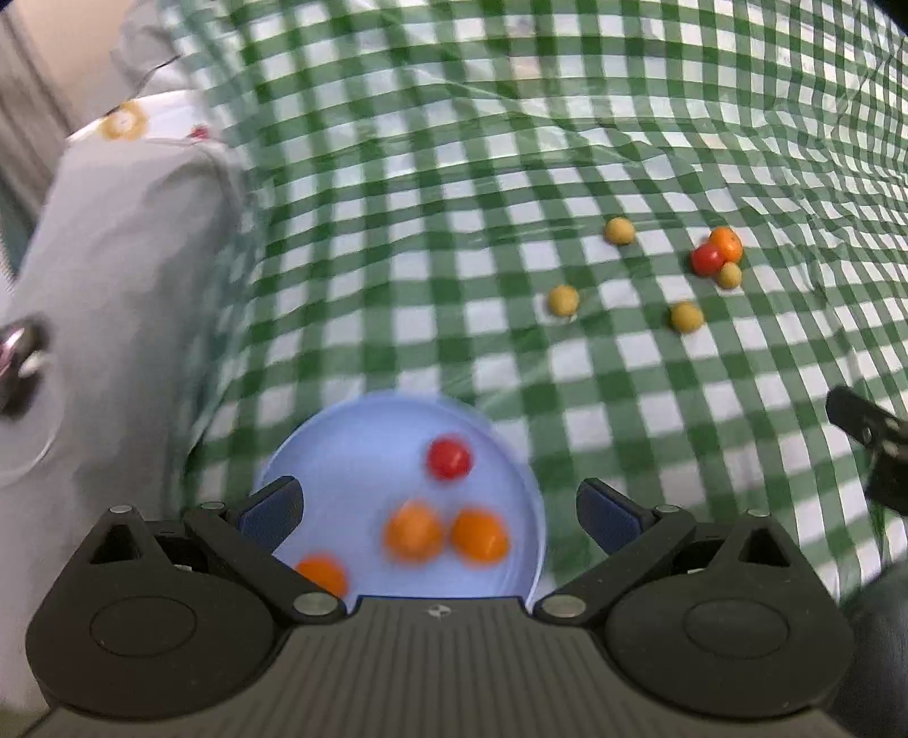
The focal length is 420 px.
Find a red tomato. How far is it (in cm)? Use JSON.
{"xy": [449, 460], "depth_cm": 27.0}
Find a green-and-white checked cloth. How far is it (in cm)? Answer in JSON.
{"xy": [440, 160], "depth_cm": 44.8}
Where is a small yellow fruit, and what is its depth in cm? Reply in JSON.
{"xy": [685, 313], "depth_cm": 30.8}
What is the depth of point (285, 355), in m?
0.344
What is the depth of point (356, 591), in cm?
25.0
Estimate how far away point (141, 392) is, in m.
0.265
